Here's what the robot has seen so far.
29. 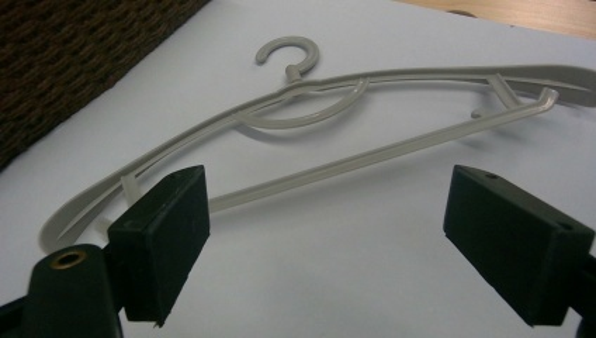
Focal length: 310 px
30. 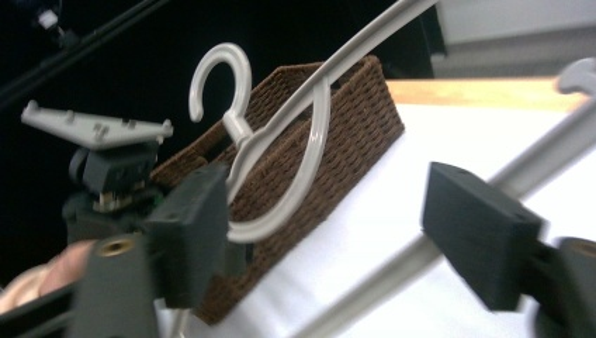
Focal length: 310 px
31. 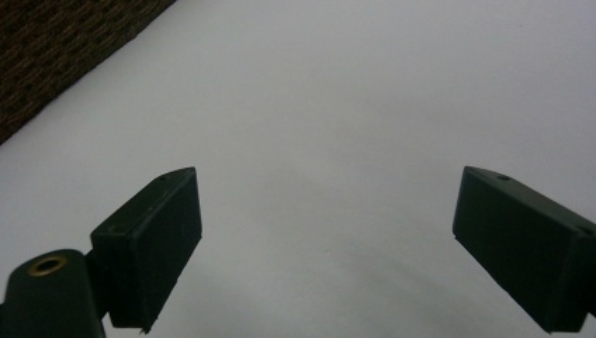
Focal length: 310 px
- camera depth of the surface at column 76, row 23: 290 millimetres
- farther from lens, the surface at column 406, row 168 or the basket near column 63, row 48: The basket near column 63, row 48
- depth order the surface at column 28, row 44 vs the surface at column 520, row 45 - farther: The surface at column 28, row 44
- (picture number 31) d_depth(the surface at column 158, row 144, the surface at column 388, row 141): 49 millimetres
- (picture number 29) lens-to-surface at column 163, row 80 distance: 319 millimetres
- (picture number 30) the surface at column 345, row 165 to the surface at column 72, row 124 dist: 297 millimetres
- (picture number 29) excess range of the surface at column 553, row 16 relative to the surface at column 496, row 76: 79 millimetres
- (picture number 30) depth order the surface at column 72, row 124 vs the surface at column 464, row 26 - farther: The surface at column 464, row 26
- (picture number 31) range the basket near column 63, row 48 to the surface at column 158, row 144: 159 millimetres
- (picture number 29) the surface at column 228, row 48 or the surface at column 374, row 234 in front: The surface at column 374, row 234
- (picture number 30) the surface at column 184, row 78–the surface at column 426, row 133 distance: 918 millimetres
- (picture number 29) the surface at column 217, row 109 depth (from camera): 289 millimetres
